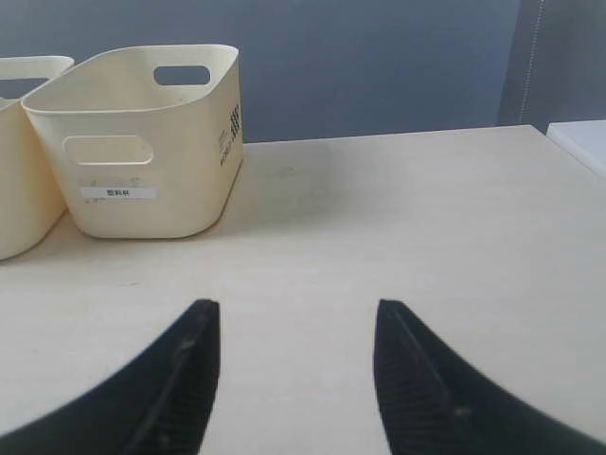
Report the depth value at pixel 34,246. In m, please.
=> Estimated at 0.48 metres.
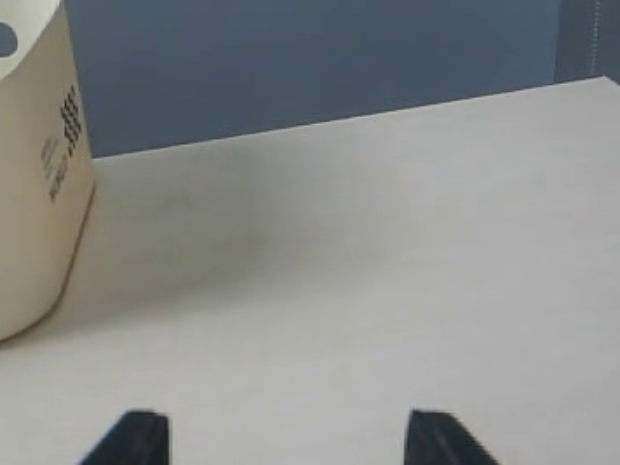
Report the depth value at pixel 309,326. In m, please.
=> Estimated at 0.46 metres.
